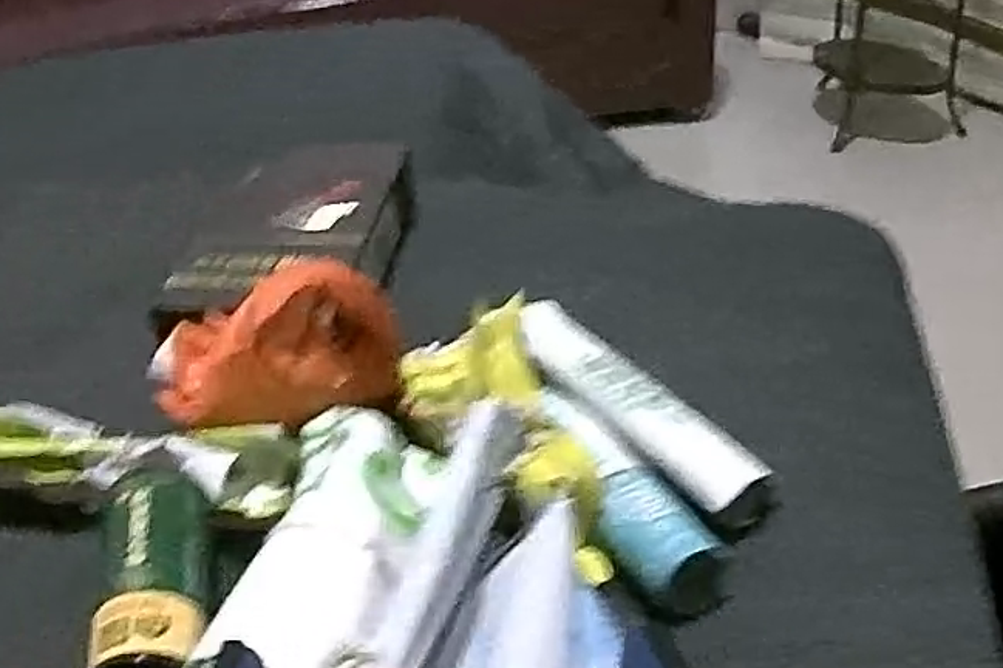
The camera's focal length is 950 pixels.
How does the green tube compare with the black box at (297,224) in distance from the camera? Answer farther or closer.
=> closer
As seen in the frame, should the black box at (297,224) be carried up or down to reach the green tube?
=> down
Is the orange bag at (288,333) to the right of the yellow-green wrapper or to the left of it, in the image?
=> right
